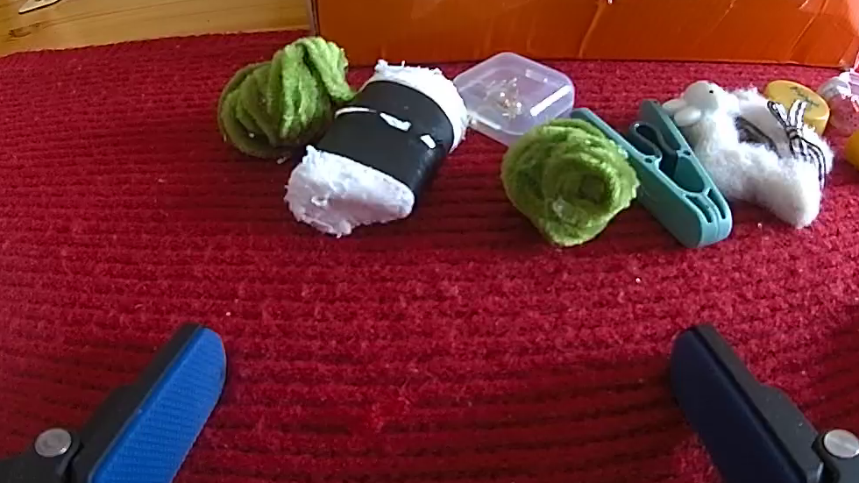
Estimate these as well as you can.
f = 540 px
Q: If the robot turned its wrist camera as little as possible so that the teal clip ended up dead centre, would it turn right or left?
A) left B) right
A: B
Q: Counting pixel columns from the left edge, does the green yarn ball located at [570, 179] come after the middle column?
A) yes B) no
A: A
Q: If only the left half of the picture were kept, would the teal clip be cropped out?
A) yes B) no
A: A
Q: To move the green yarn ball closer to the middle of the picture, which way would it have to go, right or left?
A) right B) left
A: B
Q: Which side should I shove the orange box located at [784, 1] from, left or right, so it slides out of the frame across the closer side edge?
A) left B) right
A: A
